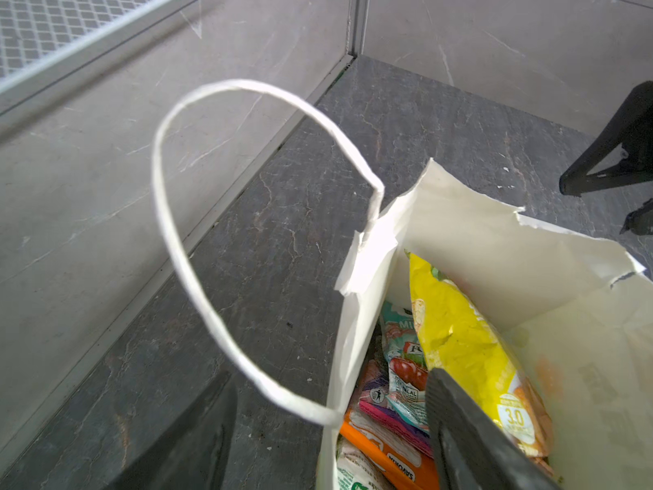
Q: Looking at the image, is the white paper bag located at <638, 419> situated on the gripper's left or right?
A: Right
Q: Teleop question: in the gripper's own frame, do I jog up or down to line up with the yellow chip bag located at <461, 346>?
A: Down
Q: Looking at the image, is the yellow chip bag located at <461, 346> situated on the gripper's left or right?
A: Right
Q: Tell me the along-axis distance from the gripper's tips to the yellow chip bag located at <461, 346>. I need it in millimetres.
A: 86 mm
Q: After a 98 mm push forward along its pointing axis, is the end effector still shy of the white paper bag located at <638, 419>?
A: No
